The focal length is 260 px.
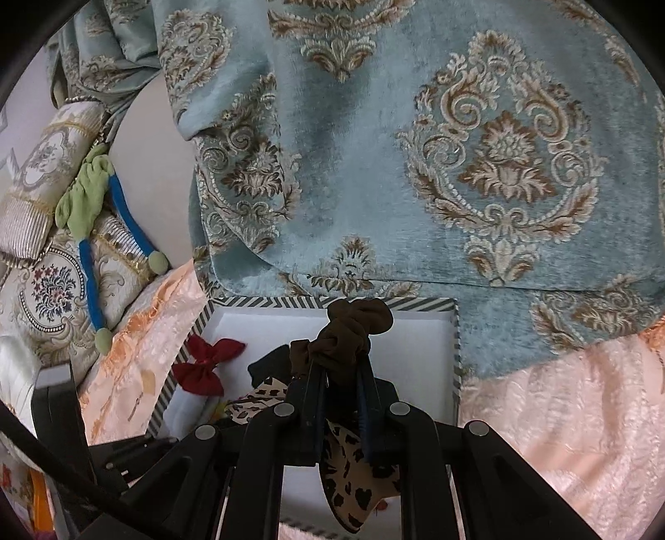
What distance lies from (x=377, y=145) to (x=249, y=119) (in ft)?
0.58

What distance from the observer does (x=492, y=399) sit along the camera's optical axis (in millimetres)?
182

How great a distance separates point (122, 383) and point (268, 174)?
454mm

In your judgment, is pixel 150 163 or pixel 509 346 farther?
pixel 150 163

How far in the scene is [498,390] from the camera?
187 mm

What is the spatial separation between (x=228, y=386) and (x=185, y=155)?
1.363 ft

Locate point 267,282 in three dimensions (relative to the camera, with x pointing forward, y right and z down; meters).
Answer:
(0.366, -0.099, -0.018)

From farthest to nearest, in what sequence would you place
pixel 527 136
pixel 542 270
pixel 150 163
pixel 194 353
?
pixel 150 163 → pixel 194 353 → pixel 542 270 → pixel 527 136

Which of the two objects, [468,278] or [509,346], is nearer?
[509,346]

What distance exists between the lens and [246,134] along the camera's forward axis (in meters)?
0.27

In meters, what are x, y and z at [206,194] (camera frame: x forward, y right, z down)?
(0.324, -0.189, -0.148)

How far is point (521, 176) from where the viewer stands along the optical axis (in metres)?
0.17

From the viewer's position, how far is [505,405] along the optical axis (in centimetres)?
17.4

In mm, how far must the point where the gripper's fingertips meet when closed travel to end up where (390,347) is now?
139

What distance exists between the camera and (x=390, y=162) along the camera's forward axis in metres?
0.23

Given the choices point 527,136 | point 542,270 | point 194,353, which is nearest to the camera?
point 527,136

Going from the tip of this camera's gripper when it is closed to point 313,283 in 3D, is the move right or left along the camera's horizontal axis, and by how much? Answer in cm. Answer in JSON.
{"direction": "left", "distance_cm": 2.9}

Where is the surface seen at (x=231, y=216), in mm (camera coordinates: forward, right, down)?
(321, -142, -108)

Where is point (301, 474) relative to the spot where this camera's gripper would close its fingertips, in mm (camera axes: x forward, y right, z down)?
(62, -32, 128)

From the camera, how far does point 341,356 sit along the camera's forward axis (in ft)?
0.37

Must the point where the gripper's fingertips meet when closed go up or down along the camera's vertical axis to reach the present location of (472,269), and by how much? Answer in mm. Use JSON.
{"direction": "up", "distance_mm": 62}

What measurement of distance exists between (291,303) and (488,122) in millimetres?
294

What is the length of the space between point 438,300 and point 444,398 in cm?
9.4

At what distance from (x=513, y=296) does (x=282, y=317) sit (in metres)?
0.28

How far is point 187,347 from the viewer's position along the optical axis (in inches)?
11.10

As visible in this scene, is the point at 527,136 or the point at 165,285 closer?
the point at 527,136

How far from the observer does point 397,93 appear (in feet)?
0.62
